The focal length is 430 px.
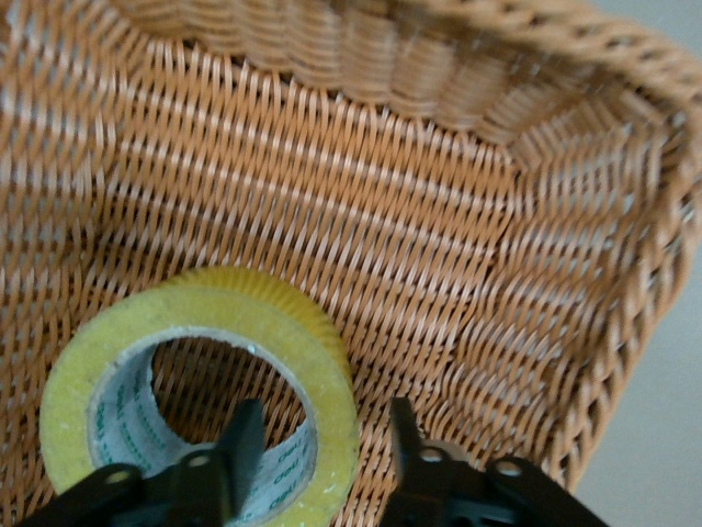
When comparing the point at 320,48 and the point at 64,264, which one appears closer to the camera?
the point at 320,48

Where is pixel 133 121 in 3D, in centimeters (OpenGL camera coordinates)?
(-9.2, 6.0, -17.6)

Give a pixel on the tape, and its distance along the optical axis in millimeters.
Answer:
(318, 329), 160 millimeters

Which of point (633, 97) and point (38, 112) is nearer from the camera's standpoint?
point (633, 97)

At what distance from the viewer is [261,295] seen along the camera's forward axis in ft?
0.490

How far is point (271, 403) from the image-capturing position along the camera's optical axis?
20.0 cm

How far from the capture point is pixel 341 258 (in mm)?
187

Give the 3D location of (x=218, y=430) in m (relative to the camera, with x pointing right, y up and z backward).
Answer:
(-0.065, -0.080, -0.203)

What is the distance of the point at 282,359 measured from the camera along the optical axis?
14.6 cm

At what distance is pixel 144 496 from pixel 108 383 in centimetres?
6.2

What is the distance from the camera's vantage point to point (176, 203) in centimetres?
18.3

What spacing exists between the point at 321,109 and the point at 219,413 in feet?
0.480

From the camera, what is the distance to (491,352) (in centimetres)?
17.6

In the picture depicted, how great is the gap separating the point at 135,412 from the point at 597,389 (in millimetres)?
184

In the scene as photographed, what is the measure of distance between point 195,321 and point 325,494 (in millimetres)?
79

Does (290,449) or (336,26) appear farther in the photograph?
(290,449)

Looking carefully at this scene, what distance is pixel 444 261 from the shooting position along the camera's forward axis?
0.188 metres

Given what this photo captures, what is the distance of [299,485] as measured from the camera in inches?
6.27
